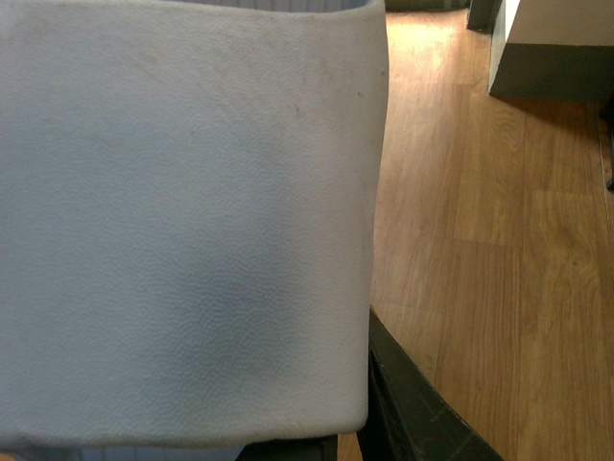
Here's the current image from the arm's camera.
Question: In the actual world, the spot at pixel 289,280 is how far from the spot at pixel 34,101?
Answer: 5 centimetres

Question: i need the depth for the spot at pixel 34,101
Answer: 6 centimetres

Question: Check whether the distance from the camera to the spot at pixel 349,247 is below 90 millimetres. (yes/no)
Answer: yes

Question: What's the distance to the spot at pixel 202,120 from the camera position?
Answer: 6 centimetres

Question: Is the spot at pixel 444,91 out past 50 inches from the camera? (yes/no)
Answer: no

